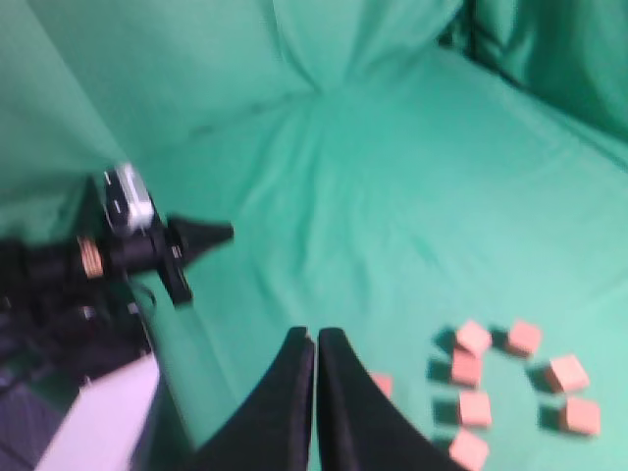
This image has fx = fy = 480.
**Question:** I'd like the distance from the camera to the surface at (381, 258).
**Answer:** Around 0.687 m.

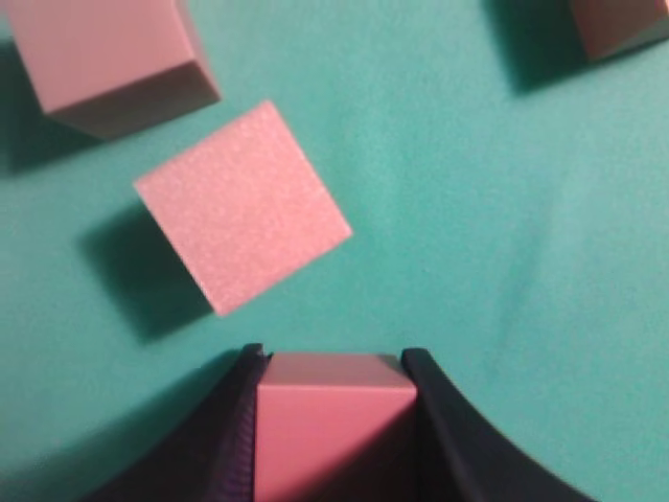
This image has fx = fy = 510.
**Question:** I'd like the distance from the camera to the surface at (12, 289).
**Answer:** Around 0.121 m.

